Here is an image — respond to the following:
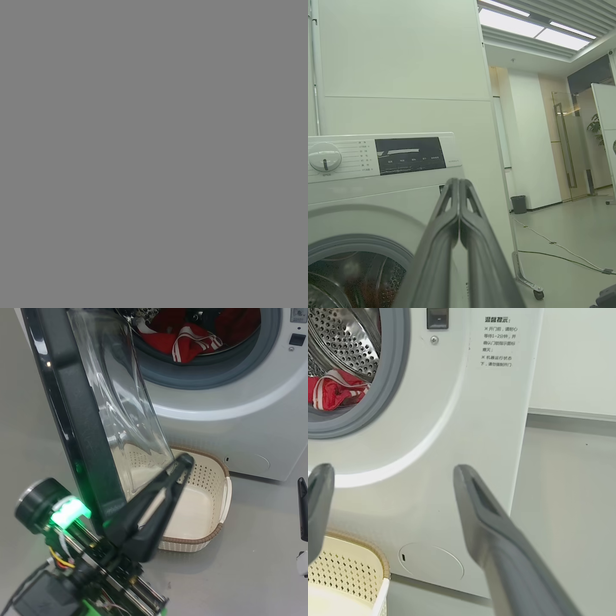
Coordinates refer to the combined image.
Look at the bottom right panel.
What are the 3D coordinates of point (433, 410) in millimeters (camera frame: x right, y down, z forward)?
(-34, -61, 361)

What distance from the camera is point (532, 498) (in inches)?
31.30

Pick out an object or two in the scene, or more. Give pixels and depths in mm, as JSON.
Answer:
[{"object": "clothes", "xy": [326, 393], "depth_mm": 443}]

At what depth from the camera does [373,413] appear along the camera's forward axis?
369mm

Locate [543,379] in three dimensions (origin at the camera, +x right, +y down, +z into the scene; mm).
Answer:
(214, -230, 934)

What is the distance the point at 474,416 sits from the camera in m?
0.341

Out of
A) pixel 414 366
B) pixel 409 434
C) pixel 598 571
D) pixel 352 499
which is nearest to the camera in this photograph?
pixel 414 366

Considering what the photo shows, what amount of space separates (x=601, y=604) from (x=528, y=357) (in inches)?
18.60

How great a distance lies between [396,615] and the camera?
51.4 cm

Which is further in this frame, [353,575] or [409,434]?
[353,575]

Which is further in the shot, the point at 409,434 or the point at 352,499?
the point at 352,499

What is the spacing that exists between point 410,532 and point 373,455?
0.455 ft

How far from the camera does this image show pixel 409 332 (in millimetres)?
315

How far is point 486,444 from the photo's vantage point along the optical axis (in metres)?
0.360

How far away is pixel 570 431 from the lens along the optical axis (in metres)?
1.066

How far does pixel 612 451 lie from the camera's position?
98.7 cm

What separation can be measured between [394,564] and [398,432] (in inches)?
10.36

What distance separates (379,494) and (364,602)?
0.221m
